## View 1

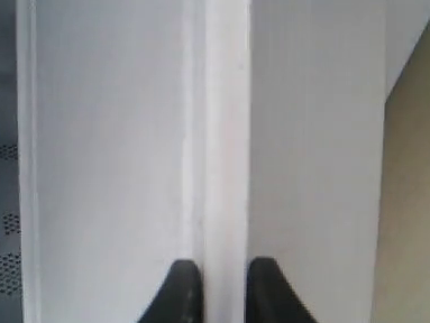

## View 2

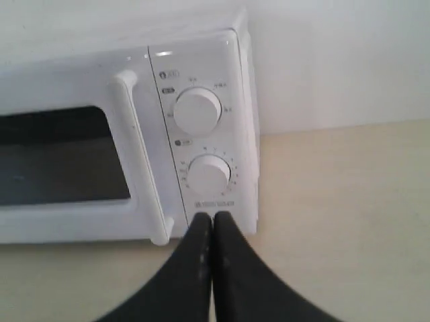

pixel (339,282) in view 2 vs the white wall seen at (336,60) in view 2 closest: pixel (339,282) in view 2
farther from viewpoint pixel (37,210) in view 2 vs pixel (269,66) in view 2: pixel (269,66) in view 2
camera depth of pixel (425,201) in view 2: 16.8 inches
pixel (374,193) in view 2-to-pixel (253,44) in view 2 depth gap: 5.5 inches
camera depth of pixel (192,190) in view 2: 14.5 inches
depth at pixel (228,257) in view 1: 4.6 inches
